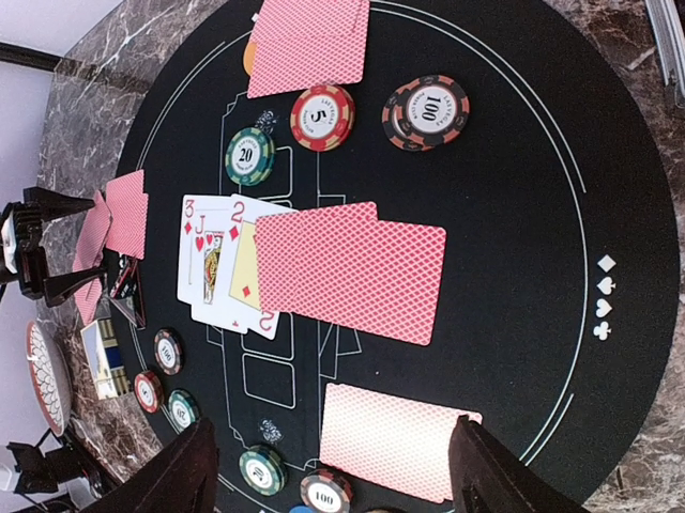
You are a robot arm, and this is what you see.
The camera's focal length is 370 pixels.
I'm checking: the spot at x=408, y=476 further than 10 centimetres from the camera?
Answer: Yes
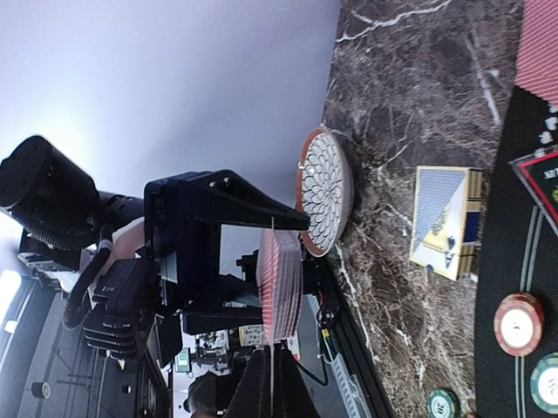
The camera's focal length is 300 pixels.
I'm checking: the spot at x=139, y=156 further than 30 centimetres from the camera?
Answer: Yes
